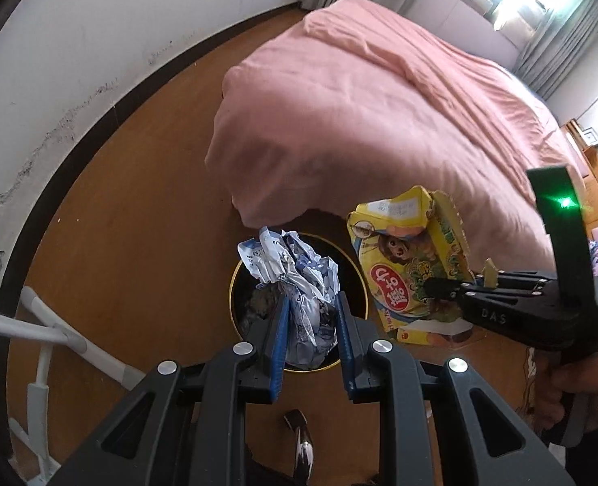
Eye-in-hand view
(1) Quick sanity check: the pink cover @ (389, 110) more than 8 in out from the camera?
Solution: yes
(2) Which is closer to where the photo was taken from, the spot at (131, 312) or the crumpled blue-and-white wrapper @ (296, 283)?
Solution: the crumpled blue-and-white wrapper @ (296, 283)
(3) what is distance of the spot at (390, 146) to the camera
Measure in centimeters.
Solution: 31.4 cm
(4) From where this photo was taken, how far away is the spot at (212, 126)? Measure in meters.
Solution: 0.764 m
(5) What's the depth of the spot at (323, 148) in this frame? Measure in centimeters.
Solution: 30.8 cm
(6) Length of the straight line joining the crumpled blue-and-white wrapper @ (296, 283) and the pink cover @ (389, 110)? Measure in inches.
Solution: 16.2 in
